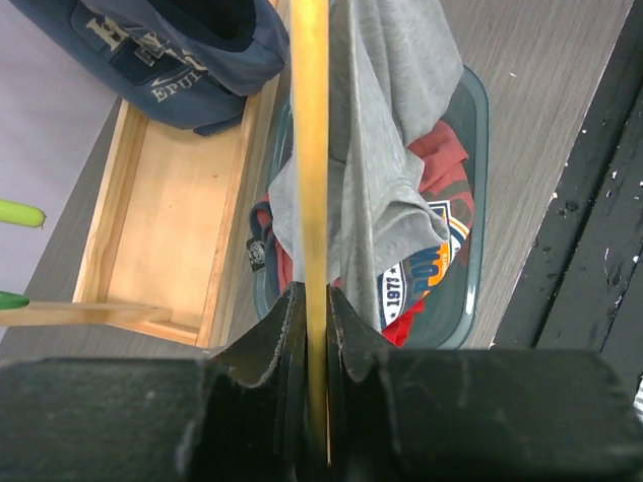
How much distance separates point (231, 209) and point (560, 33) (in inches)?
18.84

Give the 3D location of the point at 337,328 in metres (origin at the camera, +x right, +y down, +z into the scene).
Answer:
(0.004, 0.021, 0.097)

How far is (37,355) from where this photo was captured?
0.643m

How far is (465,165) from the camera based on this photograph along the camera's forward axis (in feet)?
1.406

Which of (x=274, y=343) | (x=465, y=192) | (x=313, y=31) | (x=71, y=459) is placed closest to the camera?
(x=71, y=459)

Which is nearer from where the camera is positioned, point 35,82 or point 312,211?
point 312,211

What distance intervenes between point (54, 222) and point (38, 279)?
0.100 meters

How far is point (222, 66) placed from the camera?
16.09 inches

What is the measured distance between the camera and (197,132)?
1.974ft

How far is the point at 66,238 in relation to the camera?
26.44 inches

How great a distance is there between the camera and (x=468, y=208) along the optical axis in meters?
0.409

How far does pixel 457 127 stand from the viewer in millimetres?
446

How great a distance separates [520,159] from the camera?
486mm

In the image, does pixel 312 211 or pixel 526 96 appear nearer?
pixel 312 211

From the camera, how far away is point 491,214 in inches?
19.08

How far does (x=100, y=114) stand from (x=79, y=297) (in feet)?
1.054

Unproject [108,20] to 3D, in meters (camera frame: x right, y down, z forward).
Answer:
(-0.267, -0.276, 0.496)

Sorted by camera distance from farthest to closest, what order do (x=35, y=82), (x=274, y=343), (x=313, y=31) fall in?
(x=35, y=82), (x=313, y=31), (x=274, y=343)

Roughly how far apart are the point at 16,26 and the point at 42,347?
47.7 centimetres

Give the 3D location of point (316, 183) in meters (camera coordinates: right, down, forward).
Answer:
(-0.001, -0.017, 0.118)

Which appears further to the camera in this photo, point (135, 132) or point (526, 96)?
point (135, 132)

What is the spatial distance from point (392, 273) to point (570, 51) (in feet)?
1.216

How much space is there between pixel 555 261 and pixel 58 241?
755 mm
